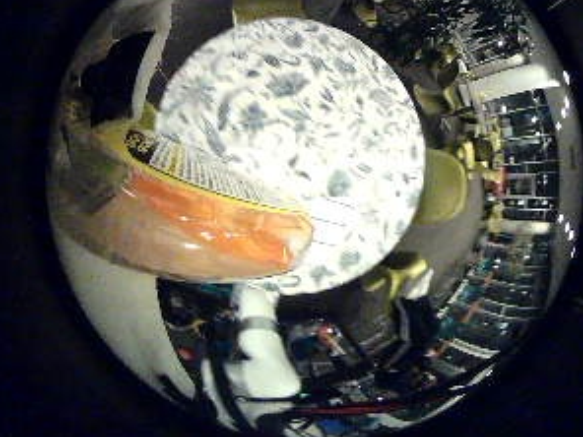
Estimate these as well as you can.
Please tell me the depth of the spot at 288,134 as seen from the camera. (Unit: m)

0.324 metres

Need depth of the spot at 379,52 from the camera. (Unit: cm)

69.7 centimetres

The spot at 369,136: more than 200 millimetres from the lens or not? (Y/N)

Y

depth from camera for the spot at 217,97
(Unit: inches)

10.4 inches

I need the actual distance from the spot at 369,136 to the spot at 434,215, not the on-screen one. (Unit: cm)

68.1 centimetres

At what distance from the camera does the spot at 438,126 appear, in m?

1.395 metres

